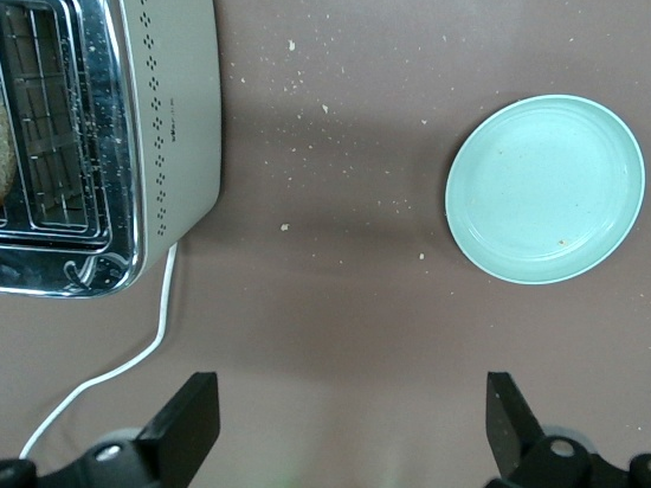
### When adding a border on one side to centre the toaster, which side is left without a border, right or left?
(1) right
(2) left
(1)

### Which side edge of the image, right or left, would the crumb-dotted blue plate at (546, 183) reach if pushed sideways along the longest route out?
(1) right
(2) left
(2)

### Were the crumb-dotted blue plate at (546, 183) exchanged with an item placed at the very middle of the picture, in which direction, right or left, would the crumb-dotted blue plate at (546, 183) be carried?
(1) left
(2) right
(1)

